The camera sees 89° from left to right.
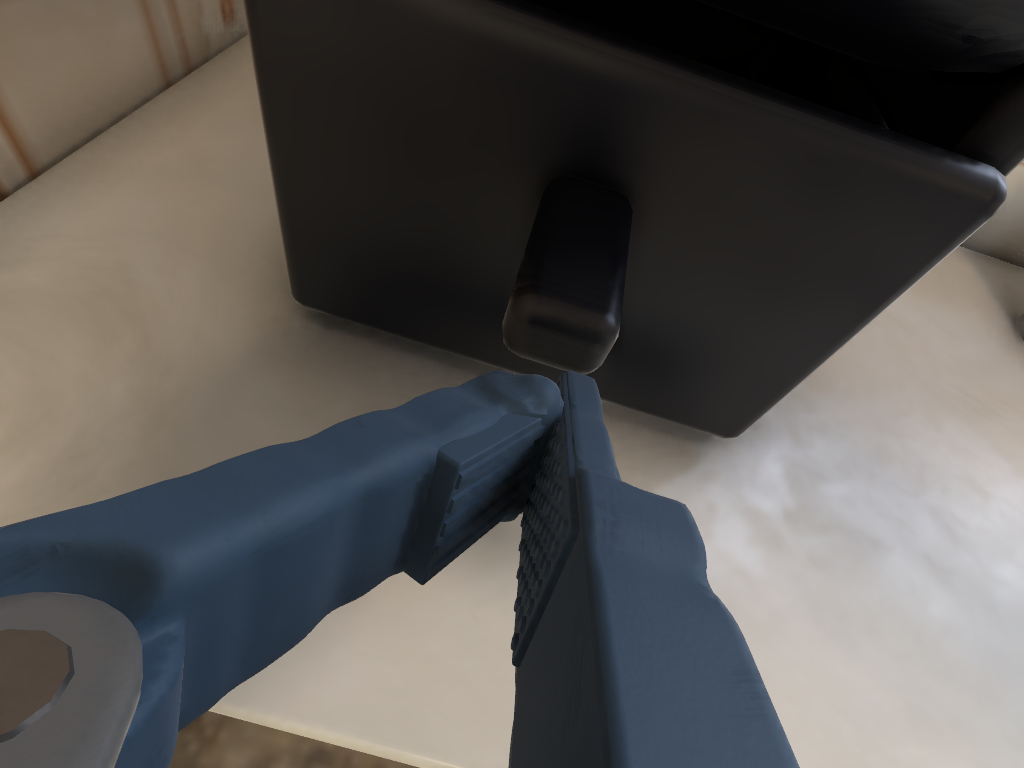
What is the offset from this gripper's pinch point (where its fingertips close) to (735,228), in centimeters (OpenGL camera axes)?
(7.0, 6.4, -3.7)

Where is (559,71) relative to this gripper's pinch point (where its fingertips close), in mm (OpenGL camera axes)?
(6, 103, -11)

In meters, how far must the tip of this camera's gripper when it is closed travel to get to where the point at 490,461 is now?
0.052

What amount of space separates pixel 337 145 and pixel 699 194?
13.0cm

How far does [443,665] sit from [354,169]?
19.3 cm

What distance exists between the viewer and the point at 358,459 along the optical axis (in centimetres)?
7.7

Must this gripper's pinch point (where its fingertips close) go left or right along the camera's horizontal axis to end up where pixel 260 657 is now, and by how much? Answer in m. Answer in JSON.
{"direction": "left", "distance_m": 0.042}

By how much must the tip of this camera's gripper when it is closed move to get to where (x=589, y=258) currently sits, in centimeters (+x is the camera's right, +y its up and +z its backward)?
(1.4, 4.6, -0.5)

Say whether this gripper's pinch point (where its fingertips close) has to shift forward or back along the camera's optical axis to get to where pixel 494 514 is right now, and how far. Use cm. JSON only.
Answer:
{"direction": "back", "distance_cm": 3.1}

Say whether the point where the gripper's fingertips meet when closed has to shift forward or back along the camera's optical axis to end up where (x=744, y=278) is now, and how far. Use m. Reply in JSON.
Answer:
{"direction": "forward", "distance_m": 0.052}

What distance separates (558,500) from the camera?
0.088 metres

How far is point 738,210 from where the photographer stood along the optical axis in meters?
0.176

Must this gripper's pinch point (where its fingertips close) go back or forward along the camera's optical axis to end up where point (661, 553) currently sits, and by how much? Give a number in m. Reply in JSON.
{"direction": "back", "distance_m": 0.070}

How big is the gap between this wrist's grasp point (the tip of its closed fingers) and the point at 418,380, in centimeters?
14.3

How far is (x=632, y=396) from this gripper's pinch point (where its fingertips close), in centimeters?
13.1

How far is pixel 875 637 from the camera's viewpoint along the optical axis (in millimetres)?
248

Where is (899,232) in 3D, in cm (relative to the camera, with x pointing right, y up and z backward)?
(12.8, 5.0, -17.1)

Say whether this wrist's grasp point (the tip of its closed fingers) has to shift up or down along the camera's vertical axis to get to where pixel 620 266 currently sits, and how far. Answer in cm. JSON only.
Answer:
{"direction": "up", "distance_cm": 4.4}

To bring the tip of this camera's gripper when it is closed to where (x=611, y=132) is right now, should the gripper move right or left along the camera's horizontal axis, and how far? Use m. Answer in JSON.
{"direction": "right", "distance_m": 0.024}

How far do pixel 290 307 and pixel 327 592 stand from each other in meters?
0.237
